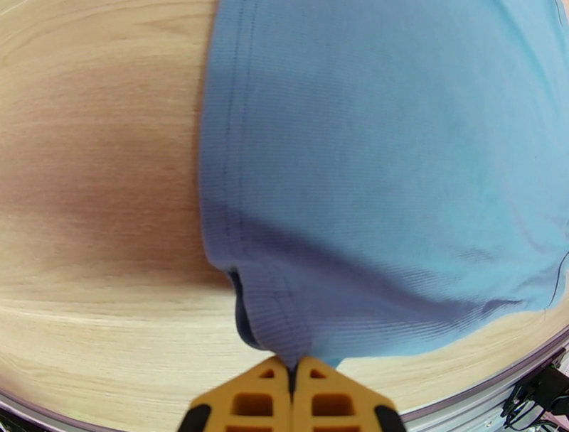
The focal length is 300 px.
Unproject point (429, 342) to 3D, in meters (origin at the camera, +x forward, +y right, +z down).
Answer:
(0.160, 0.089, 0.075)

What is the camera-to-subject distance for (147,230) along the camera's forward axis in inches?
4.69

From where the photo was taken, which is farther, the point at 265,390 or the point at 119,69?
the point at 119,69

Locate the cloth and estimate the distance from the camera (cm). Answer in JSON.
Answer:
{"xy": [384, 163], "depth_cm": 13.7}

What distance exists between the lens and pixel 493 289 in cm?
17.9

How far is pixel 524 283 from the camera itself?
19.0 cm

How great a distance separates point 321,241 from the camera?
137 mm

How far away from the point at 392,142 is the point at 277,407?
4.86 inches

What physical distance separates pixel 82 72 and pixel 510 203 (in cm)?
26.4

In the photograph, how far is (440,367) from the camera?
0.610 feet

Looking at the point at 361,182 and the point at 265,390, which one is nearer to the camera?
the point at 265,390

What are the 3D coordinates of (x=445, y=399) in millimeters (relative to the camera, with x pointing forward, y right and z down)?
(205, 144, 162)

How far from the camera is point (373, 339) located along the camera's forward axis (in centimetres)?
14.0

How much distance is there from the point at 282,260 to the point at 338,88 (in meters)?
0.082

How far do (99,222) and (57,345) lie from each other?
8.6 cm

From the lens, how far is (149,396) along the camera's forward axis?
0.137 m

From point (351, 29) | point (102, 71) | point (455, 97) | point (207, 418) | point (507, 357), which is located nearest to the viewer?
point (207, 418)

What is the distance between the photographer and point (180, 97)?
110 millimetres
